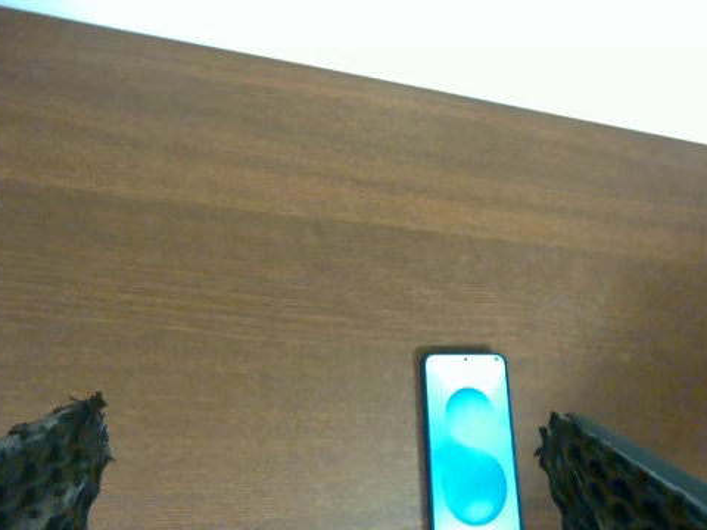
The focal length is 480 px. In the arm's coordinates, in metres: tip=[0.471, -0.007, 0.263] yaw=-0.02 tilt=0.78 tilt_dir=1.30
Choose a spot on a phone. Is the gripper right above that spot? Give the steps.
Phone: at (472, 480)
Going straight down, the gripper lands at: (242, 418)
Error right in the picture ≈ 0.179 m
Error up in the picture ≈ -0.046 m
Picture right, in the arm's axes = (cos(yaw), sin(yaw)) = (cos(-0.02), sin(-0.02)) = (1.000, -0.020)
Picture up, in the arm's axes = (-sin(yaw), cos(yaw)) = (0.020, 1.000)
Move = error right × picture right + error up × picture up = 0.179 × (1.000, -0.020) + (-0.046) × (0.020, 1.000) = (0.178, -0.050) m
New position = tip + move = (0.471, -0.007) + (0.178, -0.050) = (0.649, -0.057) m
Distance to move = √(0.178² + (-0.050)²) = 0.185 m
Lined up (within 0.02 m)? 0.185 ≥ 0.02, so no
